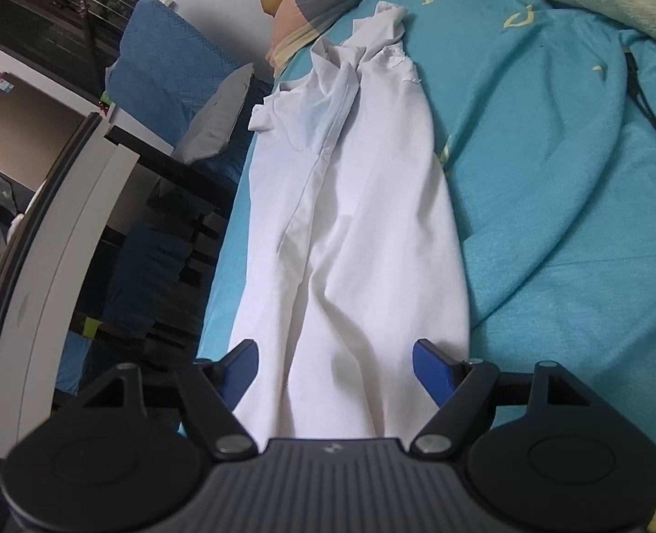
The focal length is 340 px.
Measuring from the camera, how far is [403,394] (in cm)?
17.2

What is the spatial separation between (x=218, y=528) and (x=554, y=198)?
8.04 inches

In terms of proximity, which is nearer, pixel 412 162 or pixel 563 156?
pixel 563 156

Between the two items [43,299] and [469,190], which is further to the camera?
[43,299]

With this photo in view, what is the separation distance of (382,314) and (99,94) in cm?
211.8

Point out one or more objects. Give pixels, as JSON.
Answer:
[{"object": "green blanket", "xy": [626, 8]}]

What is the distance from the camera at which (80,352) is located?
1343 mm

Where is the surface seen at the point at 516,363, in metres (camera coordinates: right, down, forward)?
(0.095, 0.049, 0.148)

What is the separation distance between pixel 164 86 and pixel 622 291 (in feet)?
4.975

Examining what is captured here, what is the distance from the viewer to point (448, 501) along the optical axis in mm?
41

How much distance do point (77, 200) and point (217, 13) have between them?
87.0cm

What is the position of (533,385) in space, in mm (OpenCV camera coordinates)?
(53, 31, 73)

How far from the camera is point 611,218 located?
0.137m

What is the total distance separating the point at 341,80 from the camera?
33.6 centimetres

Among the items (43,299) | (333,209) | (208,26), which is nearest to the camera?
(333,209)

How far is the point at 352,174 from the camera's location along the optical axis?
29.5 centimetres

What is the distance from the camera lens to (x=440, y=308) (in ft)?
0.578

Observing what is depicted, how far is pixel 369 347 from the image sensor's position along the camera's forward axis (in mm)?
201
